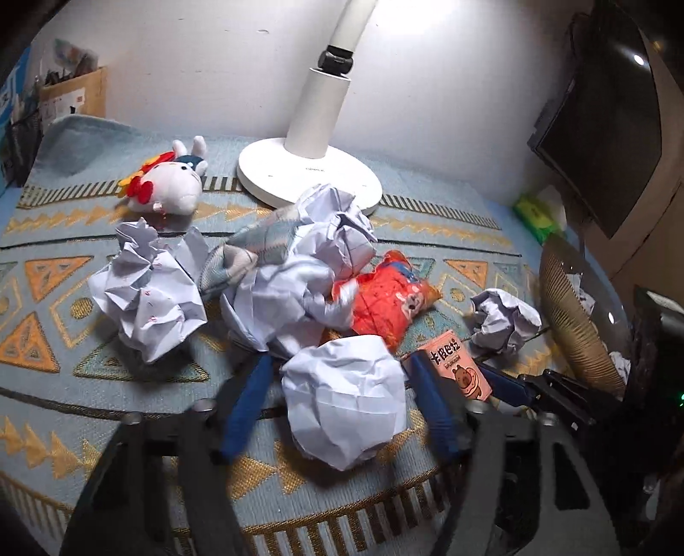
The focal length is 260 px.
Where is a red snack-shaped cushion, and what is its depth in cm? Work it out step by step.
Pixel: (385, 300)
Edge pixels: (357, 275), (412, 320)
Size in pixels = √((412 − 357)² + (320 − 275)²) = 71 px
True size ≈ 4.6 cm
Distance = focal length × true size ÷ size in pixels = 260 × 4.6 ÷ 71 = 16.8 cm
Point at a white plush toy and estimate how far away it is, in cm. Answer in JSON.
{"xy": [171, 184], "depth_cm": 15.0}
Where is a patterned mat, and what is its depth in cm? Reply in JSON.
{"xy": [128, 385], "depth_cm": 9.6}
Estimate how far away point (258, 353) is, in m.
0.11
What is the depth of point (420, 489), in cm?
11.1
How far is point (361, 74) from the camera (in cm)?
25.7
